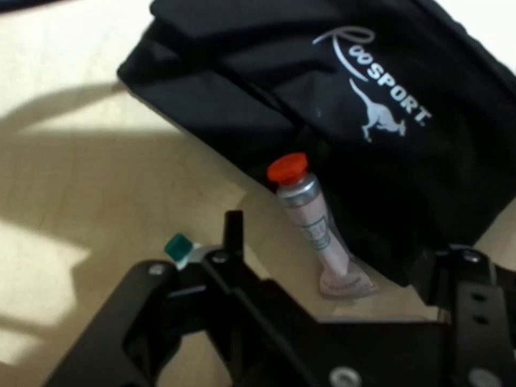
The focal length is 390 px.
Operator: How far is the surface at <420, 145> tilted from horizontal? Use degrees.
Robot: 6 degrees
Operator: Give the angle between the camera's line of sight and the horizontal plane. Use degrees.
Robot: 79 degrees
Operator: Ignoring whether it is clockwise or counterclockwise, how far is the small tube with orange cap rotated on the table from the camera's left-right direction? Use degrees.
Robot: 60 degrees
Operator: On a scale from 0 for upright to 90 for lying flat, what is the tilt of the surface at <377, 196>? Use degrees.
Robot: 69 degrees
